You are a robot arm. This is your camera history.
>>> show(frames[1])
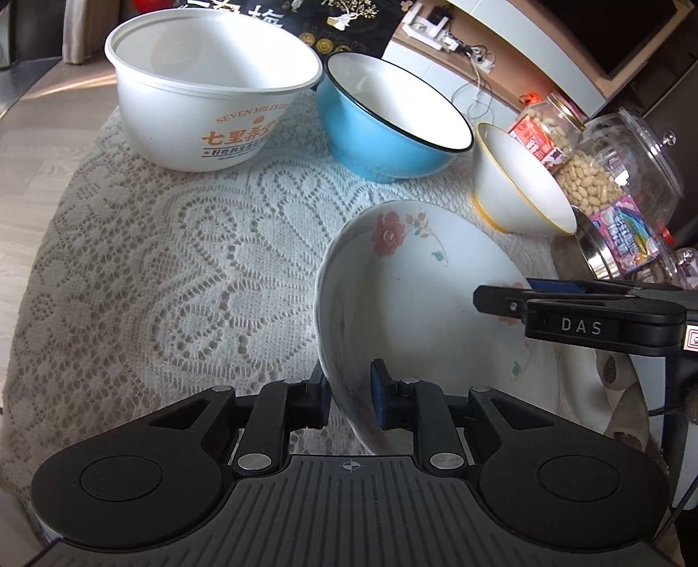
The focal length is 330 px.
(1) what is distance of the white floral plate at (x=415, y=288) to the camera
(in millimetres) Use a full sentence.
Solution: The white floral plate at (x=415, y=288) sits 210 mm from the camera.
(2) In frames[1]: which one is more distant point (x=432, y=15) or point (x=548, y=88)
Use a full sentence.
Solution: Depth comparison of point (x=432, y=15) and point (x=548, y=88): the farther is point (x=548, y=88).
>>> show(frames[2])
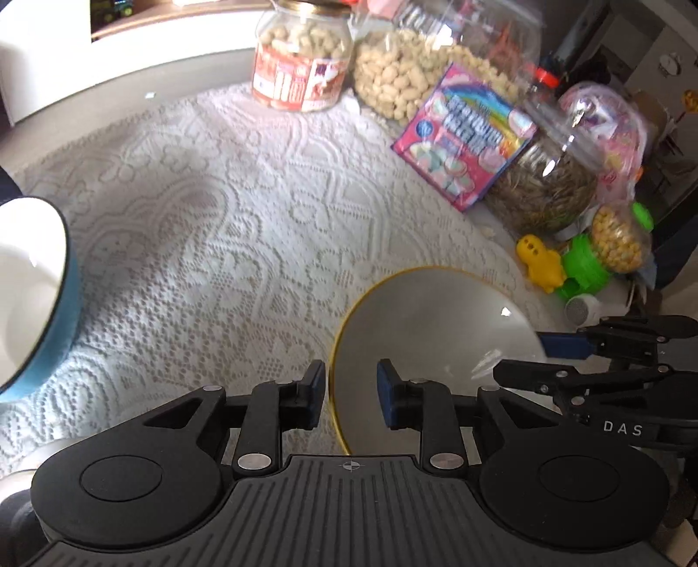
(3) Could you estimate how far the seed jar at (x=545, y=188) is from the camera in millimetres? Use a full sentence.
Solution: The distance between the lens and the seed jar at (x=545, y=188) is 291 mm.
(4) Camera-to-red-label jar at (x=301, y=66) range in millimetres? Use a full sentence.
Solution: The red-label jar at (x=301, y=66) appears at a camera distance of 302 mm.
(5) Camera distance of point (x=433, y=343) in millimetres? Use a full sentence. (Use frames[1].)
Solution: The distance between the lens and point (x=433, y=343) is 201 mm.
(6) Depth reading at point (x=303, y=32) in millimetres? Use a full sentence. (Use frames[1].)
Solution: Relative to the camera, point (x=303, y=32) sits at a depth of 248 mm.
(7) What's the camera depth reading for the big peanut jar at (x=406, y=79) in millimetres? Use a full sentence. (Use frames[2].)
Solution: The camera is separated from the big peanut jar at (x=406, y=79) by 330 mm.
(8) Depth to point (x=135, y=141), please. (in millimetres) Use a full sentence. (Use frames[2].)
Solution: The picture puts point (x=135, y=141) at a depth of 271 mm.
